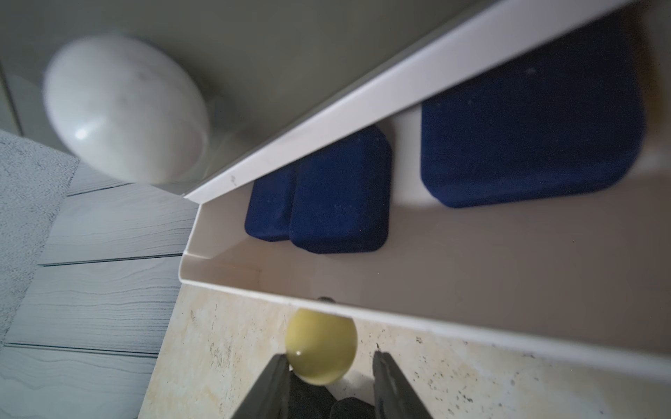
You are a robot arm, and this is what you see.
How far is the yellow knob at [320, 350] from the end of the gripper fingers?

1.8 cm

